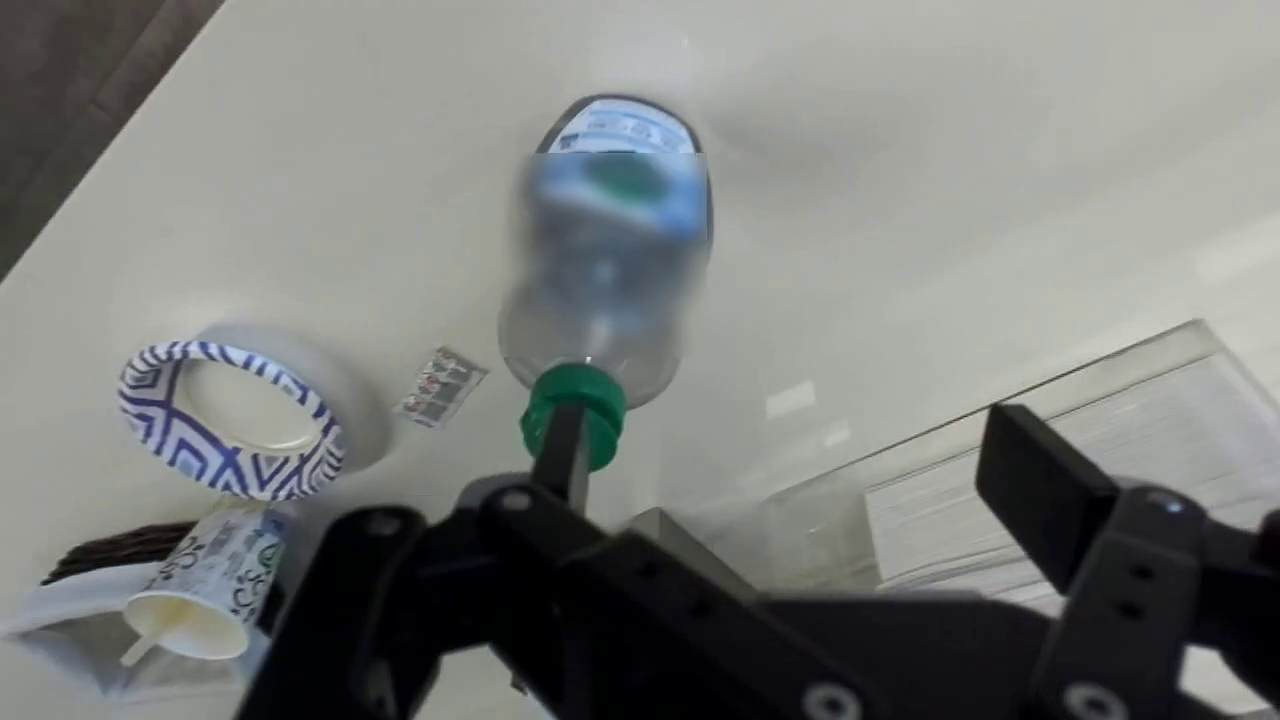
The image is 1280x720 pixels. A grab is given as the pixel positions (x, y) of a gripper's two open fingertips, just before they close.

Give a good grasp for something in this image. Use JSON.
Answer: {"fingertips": [[298, 428], [359, 461]]}

